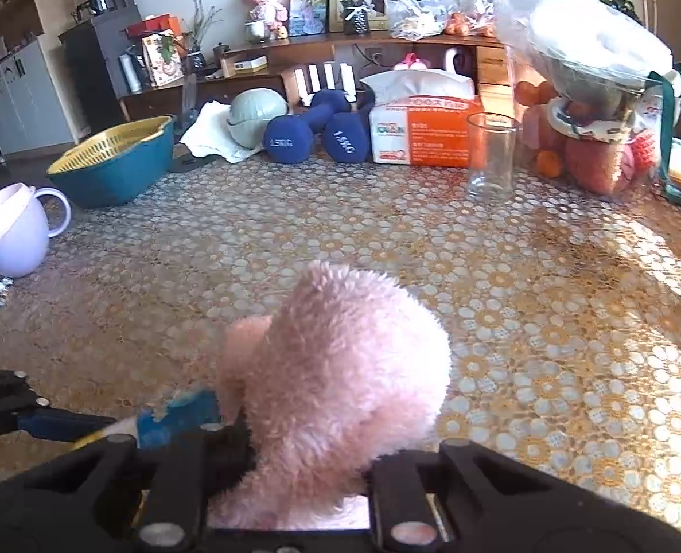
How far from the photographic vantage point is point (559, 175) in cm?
43.0

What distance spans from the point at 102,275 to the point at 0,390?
0.228 metres

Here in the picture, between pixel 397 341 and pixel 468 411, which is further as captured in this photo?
pixel 468 411

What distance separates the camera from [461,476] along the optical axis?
74mm

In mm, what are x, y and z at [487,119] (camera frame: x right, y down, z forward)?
(152, -160, 397)

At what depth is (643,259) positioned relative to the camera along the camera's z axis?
31.2cm

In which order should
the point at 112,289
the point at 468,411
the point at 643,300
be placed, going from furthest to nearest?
the point at 112,289, the point at 643,300, the point at 468,411

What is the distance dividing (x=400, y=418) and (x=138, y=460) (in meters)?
0.057

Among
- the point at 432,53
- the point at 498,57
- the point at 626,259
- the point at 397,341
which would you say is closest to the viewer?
the point at 397,341

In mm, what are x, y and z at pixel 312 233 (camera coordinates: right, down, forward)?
(-25, -39, 388)

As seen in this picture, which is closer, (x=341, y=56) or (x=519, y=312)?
(x=519, y=312)

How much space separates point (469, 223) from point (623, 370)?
0.193 metres

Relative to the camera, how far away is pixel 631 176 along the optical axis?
37.9 centimetres

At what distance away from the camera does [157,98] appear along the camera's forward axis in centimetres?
210.9

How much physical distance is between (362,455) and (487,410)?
168mm

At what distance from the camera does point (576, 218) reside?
0.370 m

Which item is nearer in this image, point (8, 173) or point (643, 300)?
point (643, 300)

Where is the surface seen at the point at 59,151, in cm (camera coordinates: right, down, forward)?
(-216.4, -104.1, 272.8)

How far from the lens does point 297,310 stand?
0.102 m

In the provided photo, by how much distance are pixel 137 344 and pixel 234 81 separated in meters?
1.866

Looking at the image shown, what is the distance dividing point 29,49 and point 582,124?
11.260 ft

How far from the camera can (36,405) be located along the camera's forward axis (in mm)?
174

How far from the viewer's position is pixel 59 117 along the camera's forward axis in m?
2.520
